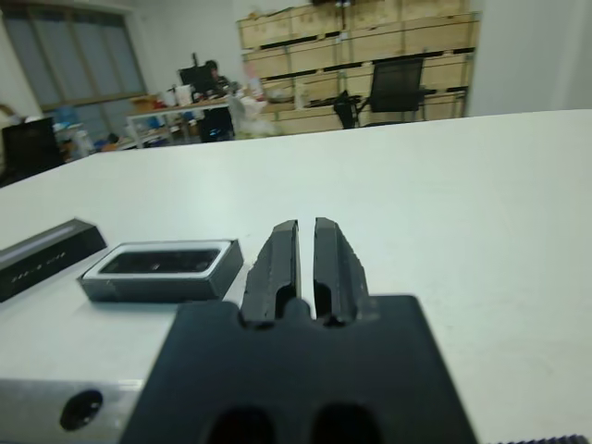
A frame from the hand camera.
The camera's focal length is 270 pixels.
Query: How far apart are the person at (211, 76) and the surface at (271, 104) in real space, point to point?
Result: Approximately 103.8cm.
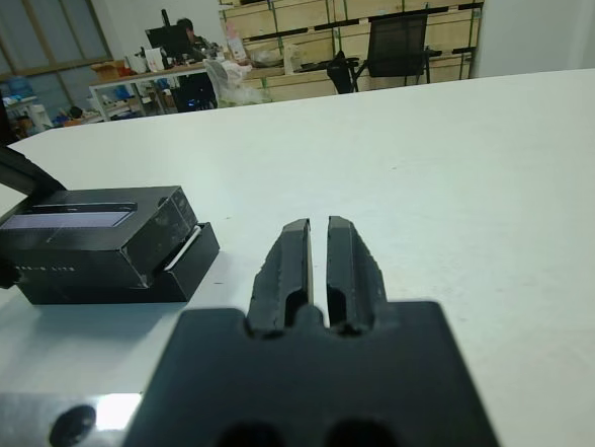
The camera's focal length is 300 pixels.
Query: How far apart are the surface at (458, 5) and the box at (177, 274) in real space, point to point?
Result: Approximately 268.8cm.
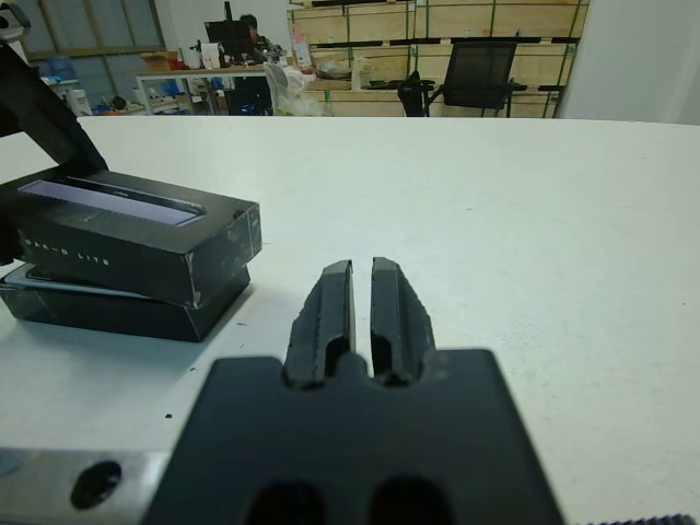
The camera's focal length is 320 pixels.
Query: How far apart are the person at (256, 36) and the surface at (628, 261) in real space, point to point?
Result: Approximately 367.9cm.
